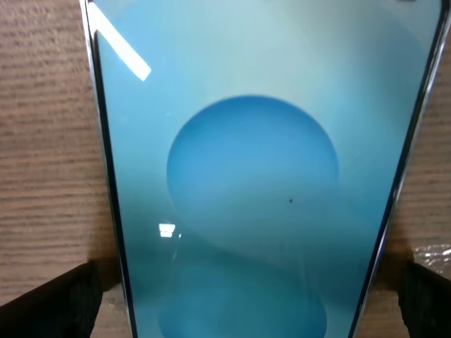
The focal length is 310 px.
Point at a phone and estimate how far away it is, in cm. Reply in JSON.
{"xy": [263, 91], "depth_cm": 7.2}
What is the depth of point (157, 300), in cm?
9.7
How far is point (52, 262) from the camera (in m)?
0.097
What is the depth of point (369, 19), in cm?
6.7
